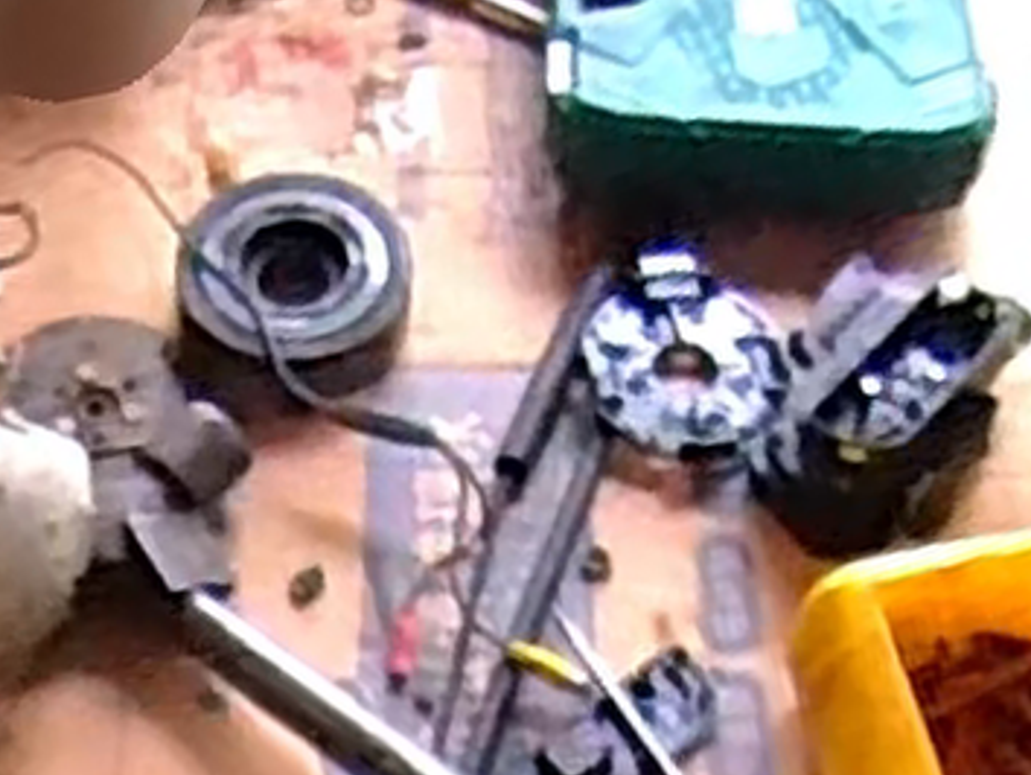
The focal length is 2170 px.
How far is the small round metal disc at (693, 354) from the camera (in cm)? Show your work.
Endpoints: (599, 299), (760, 430)
Physical size ≈ 9.1 cm
Size in the image = √((760 − 599)² + (430 − 299)²) = 208 px
Distance = focal length × physical size ÷ size in the image = 2170 × 9.1 ÷ 208 = 94.9 cm
